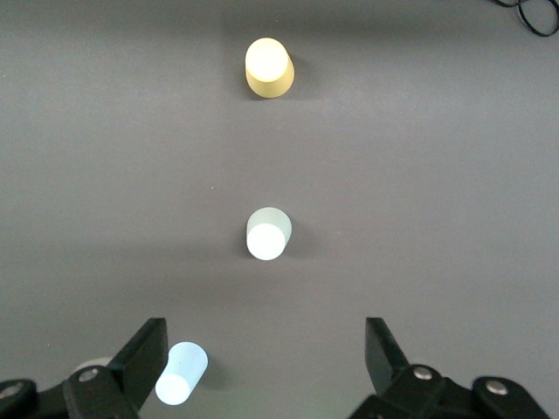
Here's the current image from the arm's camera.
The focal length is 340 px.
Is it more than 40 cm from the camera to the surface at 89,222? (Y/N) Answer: Y.
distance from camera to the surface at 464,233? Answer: 57.4 cm from the camera.
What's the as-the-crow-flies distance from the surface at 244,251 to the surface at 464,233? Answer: Roughly 37.7 cm in a straight line.
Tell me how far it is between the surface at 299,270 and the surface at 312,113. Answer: They're about 26.5 cm apart.
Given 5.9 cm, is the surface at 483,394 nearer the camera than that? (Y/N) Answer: N.
